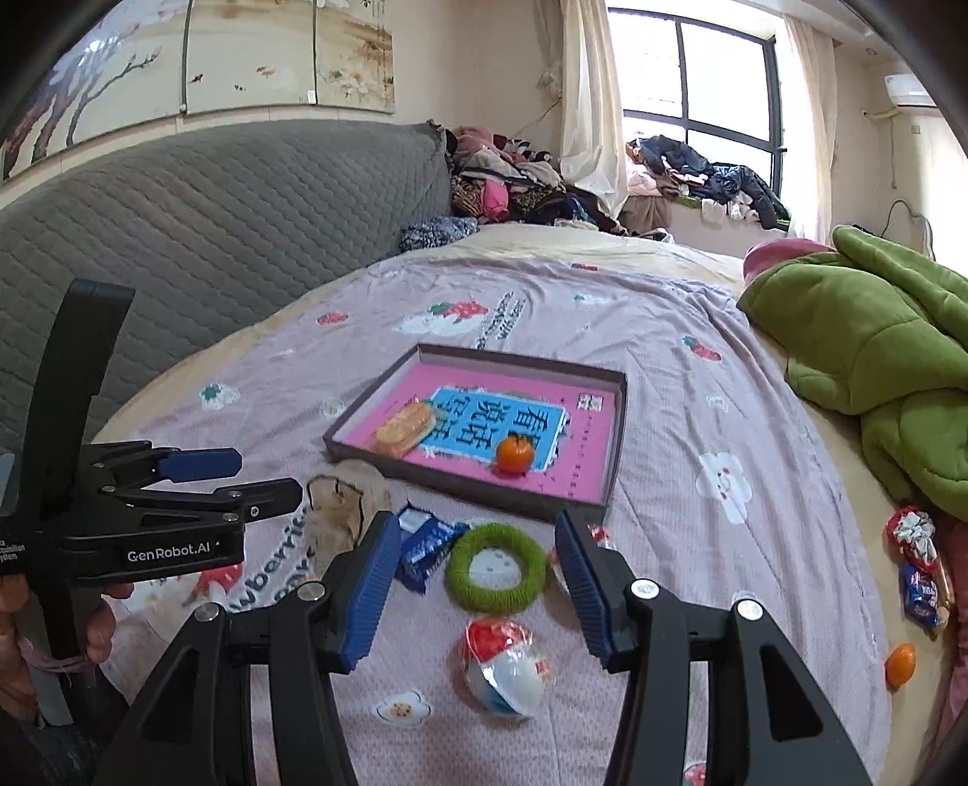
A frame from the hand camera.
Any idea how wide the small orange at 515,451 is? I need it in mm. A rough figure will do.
Somewhere near 37 mm.

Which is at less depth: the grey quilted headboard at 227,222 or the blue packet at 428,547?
The blue packet is closer.

